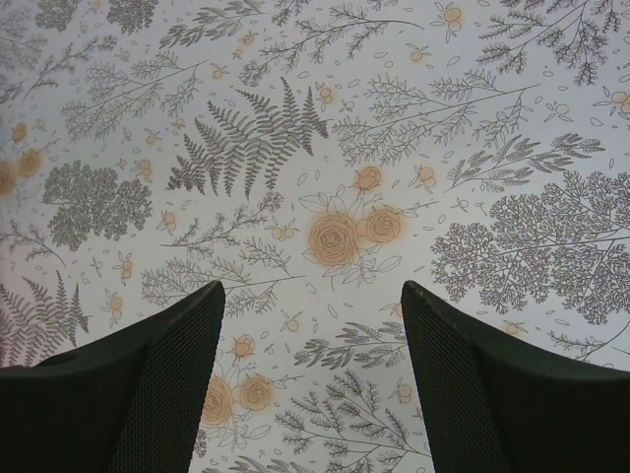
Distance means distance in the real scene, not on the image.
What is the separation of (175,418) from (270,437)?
0.237 metres

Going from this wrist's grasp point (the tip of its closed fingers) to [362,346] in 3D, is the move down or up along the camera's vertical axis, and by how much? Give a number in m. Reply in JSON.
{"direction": "down", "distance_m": 0.062}

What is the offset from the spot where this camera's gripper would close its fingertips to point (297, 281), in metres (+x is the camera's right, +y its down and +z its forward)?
(-0.013, 0.014, 0.167)

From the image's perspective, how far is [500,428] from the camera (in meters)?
0.071

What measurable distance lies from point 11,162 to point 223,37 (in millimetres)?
264

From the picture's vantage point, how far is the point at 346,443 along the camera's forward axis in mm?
295

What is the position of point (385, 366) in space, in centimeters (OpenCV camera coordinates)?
(5.3, 9.5, 29.4)

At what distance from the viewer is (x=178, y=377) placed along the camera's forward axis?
0.336ft

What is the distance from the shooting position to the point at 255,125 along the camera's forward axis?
33.9cm

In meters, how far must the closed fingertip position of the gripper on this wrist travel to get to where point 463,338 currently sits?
0.069

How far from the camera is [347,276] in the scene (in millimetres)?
307

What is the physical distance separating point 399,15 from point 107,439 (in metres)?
0.349

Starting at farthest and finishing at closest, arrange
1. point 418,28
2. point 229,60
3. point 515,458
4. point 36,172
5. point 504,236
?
point 36,172, point 229,60, point 418,28, point 504,236, point 515,458

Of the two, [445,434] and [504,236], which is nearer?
[445,434]

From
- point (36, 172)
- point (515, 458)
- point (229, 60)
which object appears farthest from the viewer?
point (36, 172)

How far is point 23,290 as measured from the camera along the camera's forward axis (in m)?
0.385

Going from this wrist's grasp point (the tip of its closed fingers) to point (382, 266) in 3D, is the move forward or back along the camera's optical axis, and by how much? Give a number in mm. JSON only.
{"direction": "forward", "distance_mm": 152}

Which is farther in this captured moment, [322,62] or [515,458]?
[322,62]

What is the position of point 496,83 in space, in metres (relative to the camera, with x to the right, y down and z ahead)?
(0.138, -0.120, 0.293)

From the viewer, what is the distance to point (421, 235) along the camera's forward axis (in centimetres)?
29.6

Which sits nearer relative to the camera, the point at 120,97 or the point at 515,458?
the point at 515,458

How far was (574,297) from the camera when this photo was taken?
0.876 ft

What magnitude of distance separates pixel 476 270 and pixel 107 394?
266 millimetres

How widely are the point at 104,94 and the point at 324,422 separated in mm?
370

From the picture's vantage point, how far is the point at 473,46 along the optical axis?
0.982ft

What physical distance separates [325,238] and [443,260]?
0.305 ft

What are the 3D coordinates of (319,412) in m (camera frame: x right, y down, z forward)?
(0.003, 0.135, 0.303)
